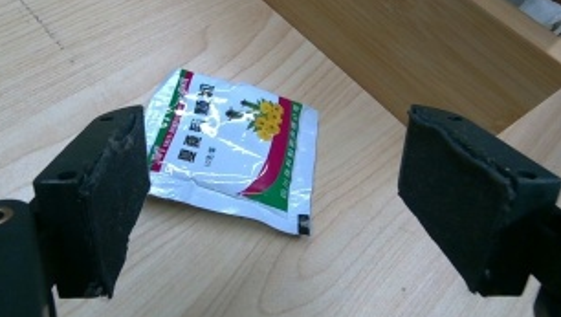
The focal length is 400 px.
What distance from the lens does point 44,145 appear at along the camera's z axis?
6.53 inches

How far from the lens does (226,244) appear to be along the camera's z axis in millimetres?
165

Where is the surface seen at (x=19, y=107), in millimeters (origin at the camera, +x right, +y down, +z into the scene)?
(-120, -23, 171)

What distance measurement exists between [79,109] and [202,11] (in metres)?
0.090

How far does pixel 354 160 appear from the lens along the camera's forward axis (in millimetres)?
197

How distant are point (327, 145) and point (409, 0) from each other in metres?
0.074

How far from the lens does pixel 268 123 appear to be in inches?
7.20

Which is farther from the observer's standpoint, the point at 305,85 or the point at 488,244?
the point at 305,85

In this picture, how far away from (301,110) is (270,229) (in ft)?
0.203

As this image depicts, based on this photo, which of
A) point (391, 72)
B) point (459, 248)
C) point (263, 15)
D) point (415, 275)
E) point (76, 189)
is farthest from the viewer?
point (263, 15)

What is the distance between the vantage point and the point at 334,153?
0.647 ft

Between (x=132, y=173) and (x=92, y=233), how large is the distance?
0.079 ft

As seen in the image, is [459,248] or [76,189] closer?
[76,189]

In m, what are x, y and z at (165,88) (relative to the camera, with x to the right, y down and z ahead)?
(-0.055, -0.033, 0.185)

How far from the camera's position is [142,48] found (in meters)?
0.201

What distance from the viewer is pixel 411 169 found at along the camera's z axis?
102 mm

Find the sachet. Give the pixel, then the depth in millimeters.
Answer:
[233, 147], 175 millimeters

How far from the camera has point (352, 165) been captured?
0.642ft
